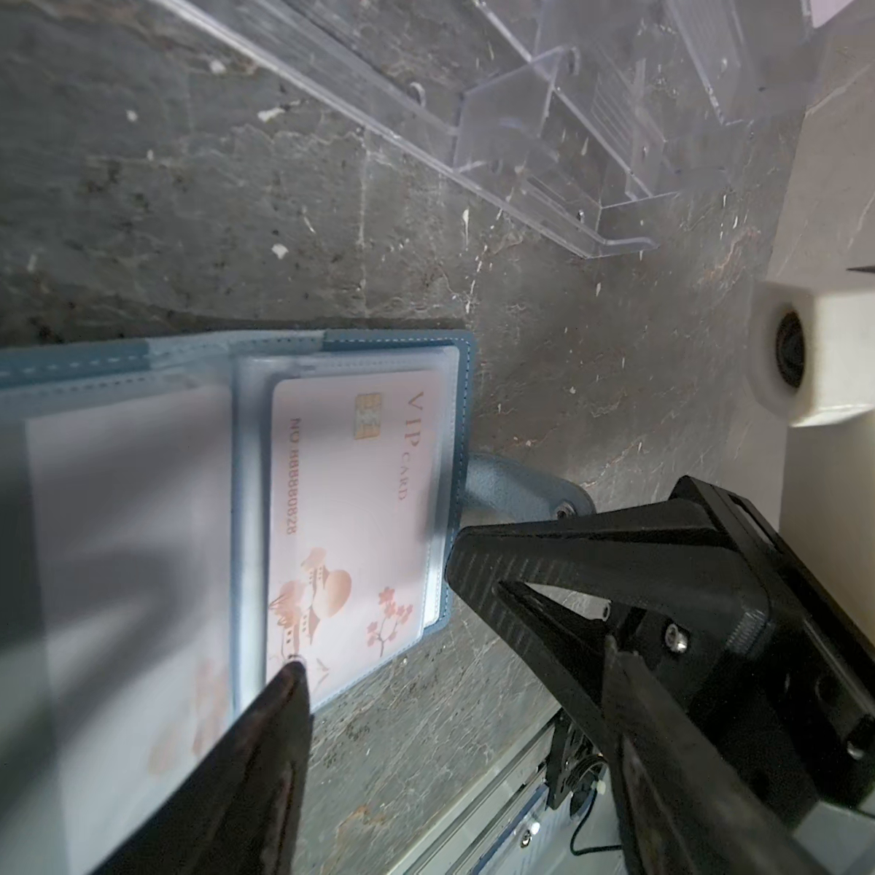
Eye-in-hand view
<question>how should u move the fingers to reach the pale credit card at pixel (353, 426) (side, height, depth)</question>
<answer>2.7 cm to the left, 2.8 cm up and 5.3 cm forward</answer>
